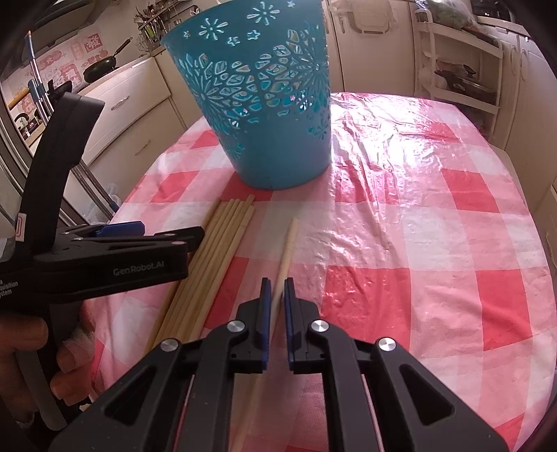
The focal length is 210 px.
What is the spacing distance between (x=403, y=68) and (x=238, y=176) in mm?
1034

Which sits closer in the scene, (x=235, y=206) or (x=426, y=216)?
(x=426, y=216)

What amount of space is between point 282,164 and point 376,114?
0.614ft

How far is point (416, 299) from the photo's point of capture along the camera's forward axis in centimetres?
10.3

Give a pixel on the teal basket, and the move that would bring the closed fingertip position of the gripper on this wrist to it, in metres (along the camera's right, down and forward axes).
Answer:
(265,104), offset (-0.010, -0.119, -0.008)

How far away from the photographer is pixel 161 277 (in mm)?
91

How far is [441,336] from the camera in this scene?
8.4 centimetres

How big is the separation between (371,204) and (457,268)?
8.3 cm

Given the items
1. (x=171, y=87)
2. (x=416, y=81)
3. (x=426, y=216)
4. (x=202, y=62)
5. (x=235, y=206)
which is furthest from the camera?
(x=171, y=87)

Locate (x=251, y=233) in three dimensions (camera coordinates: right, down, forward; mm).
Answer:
(-21, 1, 165)

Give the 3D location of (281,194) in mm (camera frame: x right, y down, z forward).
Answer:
(3, -33, 185)

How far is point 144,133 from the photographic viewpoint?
1.016 metres

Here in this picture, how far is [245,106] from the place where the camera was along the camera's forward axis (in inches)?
4.79

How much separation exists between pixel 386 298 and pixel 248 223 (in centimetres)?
11.8

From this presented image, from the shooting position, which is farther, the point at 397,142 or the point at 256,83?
the point at 397,142

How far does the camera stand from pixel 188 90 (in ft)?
3.468

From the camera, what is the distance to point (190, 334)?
0.398 ft

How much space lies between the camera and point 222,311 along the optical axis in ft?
0.426
